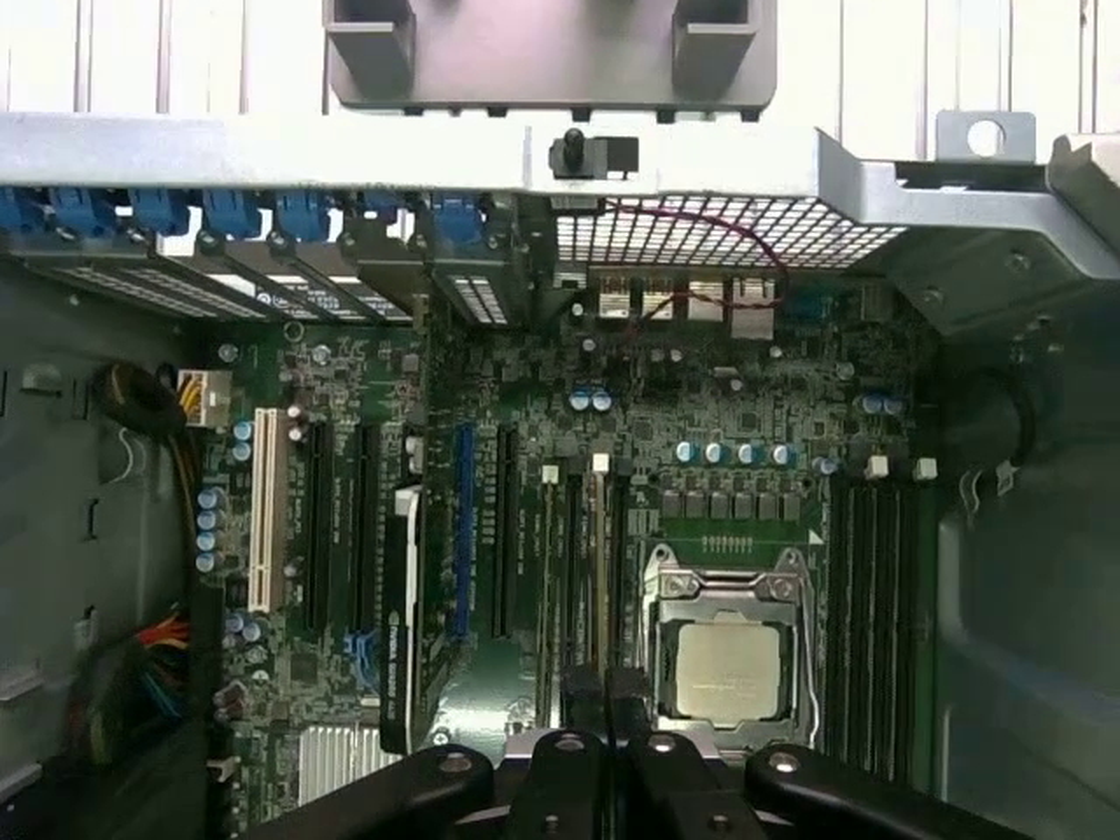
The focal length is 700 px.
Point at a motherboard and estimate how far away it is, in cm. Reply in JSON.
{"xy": [452, 515], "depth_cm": 27.0}
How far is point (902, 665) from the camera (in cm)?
29.5
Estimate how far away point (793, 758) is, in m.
0.108
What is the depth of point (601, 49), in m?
0.320
